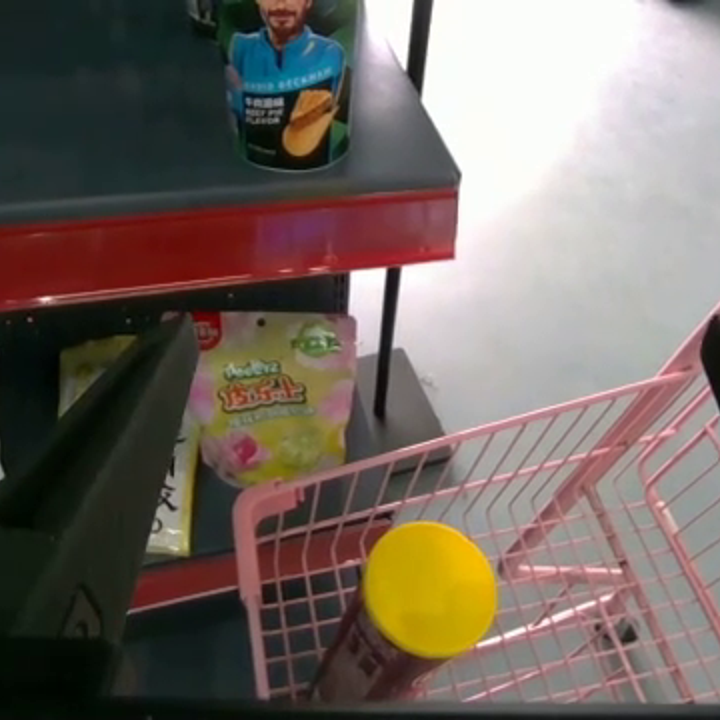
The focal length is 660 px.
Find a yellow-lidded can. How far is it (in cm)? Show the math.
Pixel: (423, 609)
Opposite edges: (355, 600), (467, 649)
Size in the image = √((467 − 355)² + (649 − 600)²) = 122 px
Physical size ≈ 5.8 cm
Distance = focal length × physical size / size in the image = 660 × 5.8 / 122 = 31.4 cm
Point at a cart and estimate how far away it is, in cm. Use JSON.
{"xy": [583, 483], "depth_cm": 61.1}
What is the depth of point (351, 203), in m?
0.33
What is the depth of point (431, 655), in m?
0.31
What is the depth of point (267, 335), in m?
0.57
